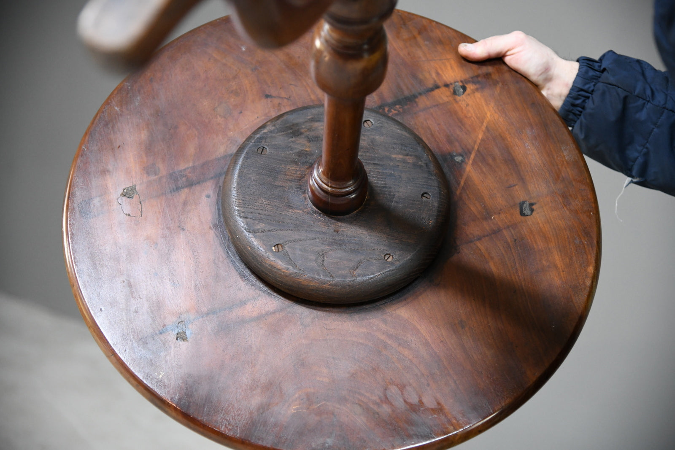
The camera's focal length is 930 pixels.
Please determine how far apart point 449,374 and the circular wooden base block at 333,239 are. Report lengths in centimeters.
16.3 cm.

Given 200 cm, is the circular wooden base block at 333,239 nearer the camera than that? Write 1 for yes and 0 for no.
1

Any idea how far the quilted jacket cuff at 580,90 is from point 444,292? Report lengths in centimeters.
34.5 cm.

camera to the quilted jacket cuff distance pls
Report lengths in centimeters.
106.8 cm.

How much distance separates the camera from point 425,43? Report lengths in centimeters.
99.4 cm.

